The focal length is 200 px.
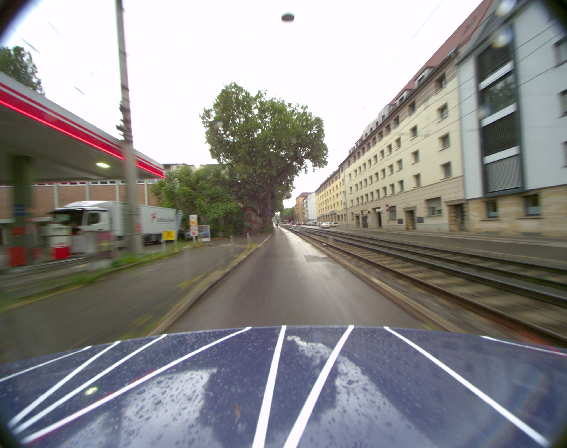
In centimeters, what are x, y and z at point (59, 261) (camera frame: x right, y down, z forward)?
(-1000, 157, 884)

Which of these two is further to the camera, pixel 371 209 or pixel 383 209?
pixel 371 209

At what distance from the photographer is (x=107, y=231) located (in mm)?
13828

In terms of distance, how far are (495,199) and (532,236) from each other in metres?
3.54

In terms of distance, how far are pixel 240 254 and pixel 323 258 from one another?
4.25 metres

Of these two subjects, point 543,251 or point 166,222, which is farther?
point 166,222

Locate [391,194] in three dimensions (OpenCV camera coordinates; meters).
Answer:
(16.10, -4.80, 30.14)

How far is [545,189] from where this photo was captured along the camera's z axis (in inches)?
512

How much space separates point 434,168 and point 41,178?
31548 mm

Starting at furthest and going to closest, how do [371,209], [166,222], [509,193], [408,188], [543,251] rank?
[371,209]
[408,188]
[166,222]
[509,193]
[543,251]

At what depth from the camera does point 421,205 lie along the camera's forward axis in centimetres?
2387

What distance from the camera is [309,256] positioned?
417 inches

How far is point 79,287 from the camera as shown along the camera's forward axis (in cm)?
519

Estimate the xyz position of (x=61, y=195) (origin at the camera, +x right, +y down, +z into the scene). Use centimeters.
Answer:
(-2851, -388, 2547)

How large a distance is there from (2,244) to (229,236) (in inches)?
1202

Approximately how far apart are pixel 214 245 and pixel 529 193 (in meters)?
23.0

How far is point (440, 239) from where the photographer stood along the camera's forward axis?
59.1ft

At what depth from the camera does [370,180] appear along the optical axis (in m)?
36.4

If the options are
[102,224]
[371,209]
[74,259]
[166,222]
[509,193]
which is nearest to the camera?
[74,259]

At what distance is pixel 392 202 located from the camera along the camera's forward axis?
1168 inches

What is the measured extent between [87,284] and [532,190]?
2401cm

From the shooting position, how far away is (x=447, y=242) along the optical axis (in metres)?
15.0

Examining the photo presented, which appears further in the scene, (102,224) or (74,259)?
(102,224)
